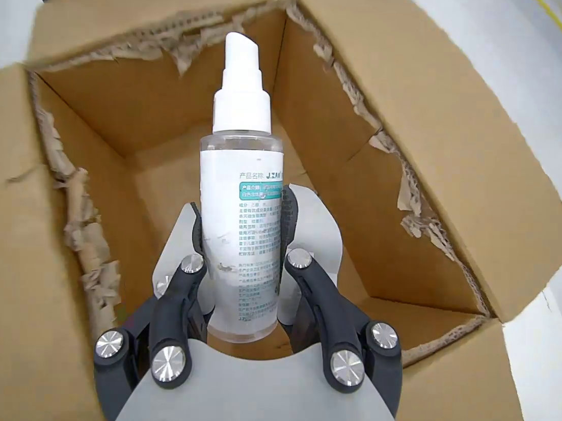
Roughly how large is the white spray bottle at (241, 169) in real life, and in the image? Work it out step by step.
Actual size ~ 14.8 cm
Edges: (241, 34), (241, 342)
Size in pixels = 342 - 34 = 308 px
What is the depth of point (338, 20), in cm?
20.4
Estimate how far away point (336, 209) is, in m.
0.30
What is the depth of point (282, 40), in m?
0.25
